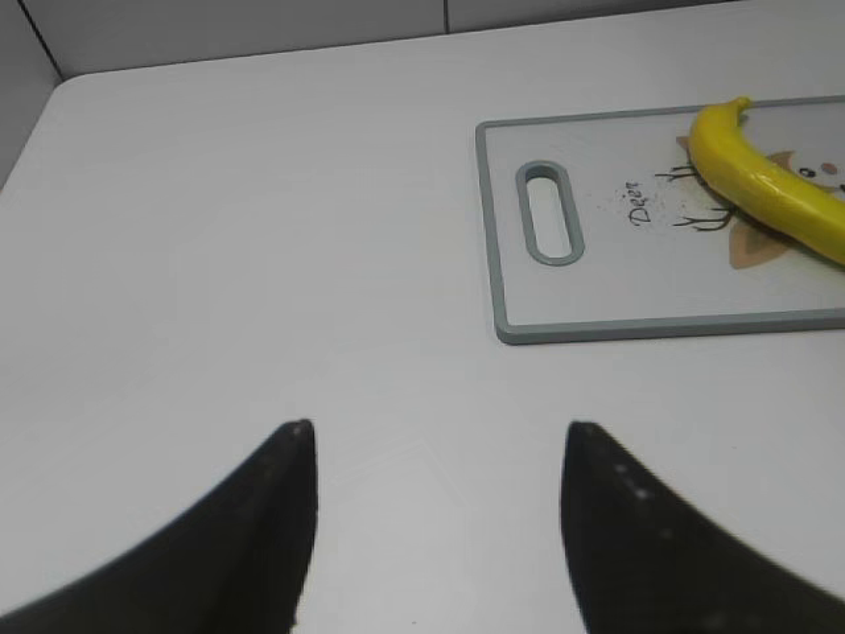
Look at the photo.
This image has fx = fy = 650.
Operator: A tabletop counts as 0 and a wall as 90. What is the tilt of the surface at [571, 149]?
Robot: 0 deg
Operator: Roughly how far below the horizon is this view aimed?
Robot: 52 deg
